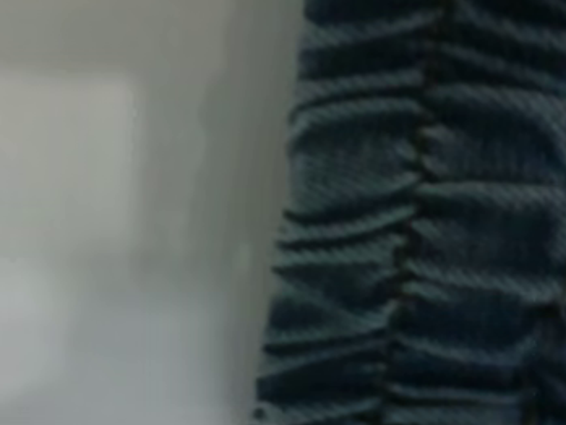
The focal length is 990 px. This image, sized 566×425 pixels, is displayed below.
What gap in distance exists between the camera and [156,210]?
170 millimetres

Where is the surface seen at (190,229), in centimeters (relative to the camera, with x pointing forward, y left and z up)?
(17.1, 1.6, -0.3)

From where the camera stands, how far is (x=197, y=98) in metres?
0.167

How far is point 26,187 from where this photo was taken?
0.166 meters

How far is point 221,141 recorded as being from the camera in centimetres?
16.9

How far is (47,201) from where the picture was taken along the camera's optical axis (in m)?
0.167

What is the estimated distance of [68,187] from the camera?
167 millimetres

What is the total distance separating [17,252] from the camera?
16.8 centimetres

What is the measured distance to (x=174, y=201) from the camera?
6.69 inches

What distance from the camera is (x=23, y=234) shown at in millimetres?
167
